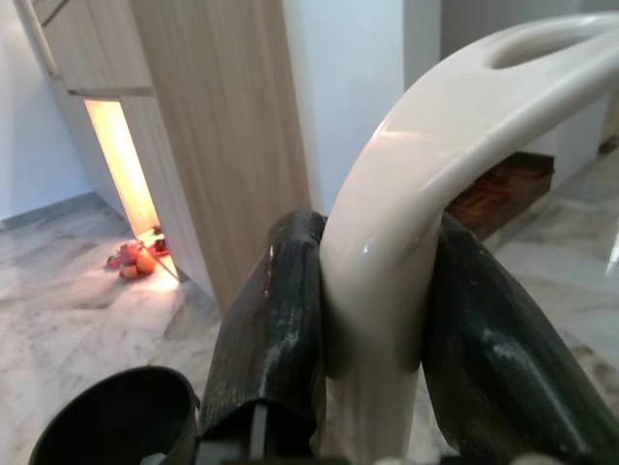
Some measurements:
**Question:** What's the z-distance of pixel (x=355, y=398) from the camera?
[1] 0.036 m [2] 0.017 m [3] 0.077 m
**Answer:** [3]

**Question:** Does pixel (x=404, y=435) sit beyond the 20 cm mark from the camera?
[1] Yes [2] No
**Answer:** [2]

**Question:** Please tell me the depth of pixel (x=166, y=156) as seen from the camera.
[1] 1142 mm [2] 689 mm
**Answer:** [1]

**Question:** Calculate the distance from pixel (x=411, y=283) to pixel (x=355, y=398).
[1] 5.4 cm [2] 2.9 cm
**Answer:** [2]

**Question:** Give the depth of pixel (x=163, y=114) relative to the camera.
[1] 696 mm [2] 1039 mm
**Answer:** [2]

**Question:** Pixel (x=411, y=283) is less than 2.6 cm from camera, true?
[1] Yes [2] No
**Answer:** [2]

